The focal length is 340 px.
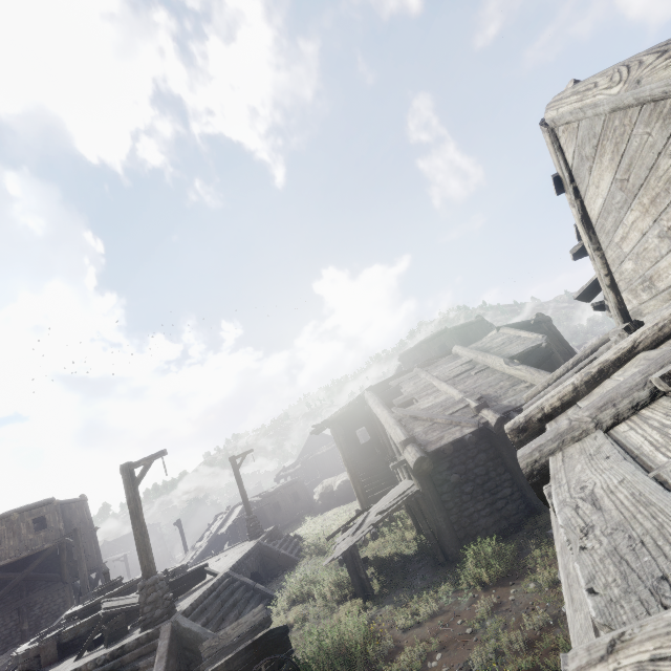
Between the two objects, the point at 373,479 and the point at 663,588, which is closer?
the point at 663,588

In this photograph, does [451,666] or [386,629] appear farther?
[386,629]

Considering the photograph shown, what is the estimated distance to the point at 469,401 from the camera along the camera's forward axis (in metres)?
11.0

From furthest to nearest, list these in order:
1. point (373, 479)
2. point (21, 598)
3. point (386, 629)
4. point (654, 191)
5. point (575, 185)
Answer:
point (21, 598) → point (373, 479) → point (386, 629) → point (575, 185) → point (654, 191)

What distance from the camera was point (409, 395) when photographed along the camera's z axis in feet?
44.3

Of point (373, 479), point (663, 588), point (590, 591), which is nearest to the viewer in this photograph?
point (663, 588)

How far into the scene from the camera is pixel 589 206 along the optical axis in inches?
207

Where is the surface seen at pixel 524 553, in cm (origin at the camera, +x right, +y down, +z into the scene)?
(431, 495, 764)

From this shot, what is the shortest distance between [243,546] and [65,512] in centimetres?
1898

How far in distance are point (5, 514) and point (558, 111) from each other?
35024 mm

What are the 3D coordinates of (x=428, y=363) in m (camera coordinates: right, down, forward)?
(4.29, 1.28, 15.50)

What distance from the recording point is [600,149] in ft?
13.0

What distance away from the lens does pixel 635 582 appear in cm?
96

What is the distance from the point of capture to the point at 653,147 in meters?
3.14

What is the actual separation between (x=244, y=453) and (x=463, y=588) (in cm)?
1605

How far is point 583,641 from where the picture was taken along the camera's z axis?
4.35 feet

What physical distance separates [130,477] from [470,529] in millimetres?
10701

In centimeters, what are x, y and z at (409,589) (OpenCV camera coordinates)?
(184, 632, 834)

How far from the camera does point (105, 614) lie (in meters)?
10.8

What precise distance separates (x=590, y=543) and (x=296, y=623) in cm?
1142

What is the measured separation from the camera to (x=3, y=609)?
72.4 feet

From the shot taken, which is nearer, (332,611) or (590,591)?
(590,591)

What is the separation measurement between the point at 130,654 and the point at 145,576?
1832 millimetres
